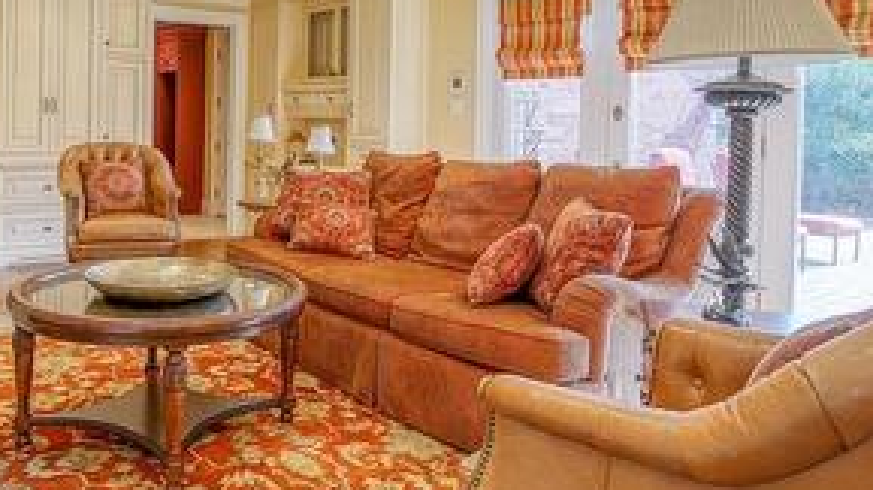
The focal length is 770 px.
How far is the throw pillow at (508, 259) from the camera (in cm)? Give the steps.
Opposite edges: (535, 223), (479, 306)
True size ≈ 35.6 cm
Apparent size = sqrt((535 - 479)^2 + (306 - 223)^2) = 100 px
Depth = focal length * true size / apparent size = 770 * 35.6 / 100 = 274.1 cm
